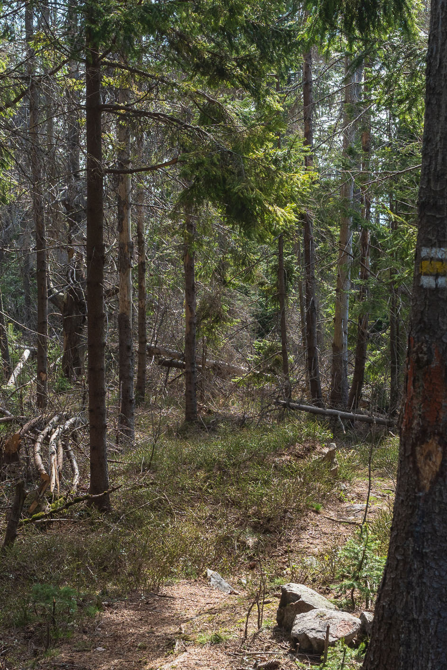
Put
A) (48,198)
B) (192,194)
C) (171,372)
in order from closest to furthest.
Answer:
(192,194), (48,198), (171,372)

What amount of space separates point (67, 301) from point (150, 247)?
172 inches

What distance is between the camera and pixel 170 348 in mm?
18656

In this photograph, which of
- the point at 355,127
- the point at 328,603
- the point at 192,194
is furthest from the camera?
the point at 355,127

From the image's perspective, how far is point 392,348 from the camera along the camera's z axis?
14.6m

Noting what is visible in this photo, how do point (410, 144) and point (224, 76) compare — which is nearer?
point (224, 76)

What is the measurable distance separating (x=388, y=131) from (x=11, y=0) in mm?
10627

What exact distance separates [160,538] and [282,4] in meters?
7.17

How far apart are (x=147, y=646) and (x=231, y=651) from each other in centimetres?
75

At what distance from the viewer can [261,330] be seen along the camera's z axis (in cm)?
2088

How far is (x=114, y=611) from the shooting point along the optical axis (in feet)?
18.1

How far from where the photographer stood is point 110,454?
425 inches

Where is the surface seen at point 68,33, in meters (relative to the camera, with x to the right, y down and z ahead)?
(-1.71, -3.33, 6.71)

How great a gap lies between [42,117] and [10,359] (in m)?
5.50

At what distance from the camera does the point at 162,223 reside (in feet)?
45.8

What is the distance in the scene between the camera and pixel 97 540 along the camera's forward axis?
674cm

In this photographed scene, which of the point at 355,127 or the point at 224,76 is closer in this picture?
the point at 224,76

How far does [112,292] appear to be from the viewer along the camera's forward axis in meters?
14.9

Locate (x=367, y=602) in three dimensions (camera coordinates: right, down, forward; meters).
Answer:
(1.26, 2.35, 5.02)

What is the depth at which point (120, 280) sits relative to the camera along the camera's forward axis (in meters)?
12.6

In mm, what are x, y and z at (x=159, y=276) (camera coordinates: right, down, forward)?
(-1941, -1773, 17959)

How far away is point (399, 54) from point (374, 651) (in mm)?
6813

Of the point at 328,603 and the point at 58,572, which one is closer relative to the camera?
the point at 328,603
